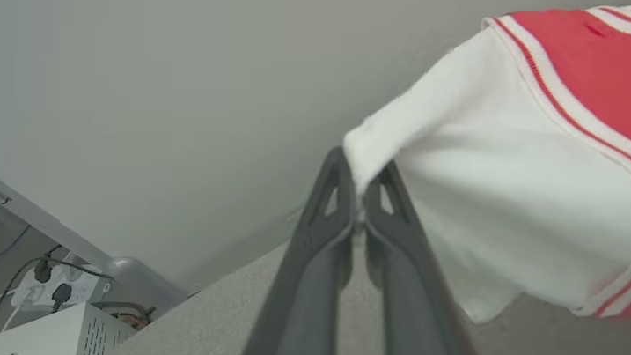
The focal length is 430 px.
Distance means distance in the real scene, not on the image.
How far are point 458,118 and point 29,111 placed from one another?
477mm

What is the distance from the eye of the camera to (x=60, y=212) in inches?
22.31

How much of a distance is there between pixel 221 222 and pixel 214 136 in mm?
170

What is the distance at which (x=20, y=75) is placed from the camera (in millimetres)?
428

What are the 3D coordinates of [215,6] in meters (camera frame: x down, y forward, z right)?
(-0.178, 0.436, -0.105)

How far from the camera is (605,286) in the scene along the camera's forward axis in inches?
5.59

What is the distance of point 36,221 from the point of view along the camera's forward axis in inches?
22.02

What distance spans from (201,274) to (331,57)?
438mm

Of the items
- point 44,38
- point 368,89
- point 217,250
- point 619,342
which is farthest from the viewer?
point 217,250

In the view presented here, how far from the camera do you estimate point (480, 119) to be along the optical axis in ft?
0.45

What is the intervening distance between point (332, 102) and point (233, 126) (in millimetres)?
134

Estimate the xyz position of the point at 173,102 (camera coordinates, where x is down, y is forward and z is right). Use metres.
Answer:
(-0.088, 0.503, -0.165)

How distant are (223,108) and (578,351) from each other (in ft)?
1.41

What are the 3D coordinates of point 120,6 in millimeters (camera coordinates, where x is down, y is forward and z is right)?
(-166, 409, -190)

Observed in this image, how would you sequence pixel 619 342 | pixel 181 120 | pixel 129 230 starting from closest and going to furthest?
1. pixel 619 342
2. pixel 181 120
3. pixel 129 230

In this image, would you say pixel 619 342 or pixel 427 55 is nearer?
pixel 619 342

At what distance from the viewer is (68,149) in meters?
0.50

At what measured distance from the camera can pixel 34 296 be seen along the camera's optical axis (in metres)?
0.98

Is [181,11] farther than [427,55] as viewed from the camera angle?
No

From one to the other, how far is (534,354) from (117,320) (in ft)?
2.38

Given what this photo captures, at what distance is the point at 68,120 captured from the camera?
479 mm

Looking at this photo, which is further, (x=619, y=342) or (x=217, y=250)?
(x=217, y=250)

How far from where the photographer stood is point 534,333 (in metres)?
0.30
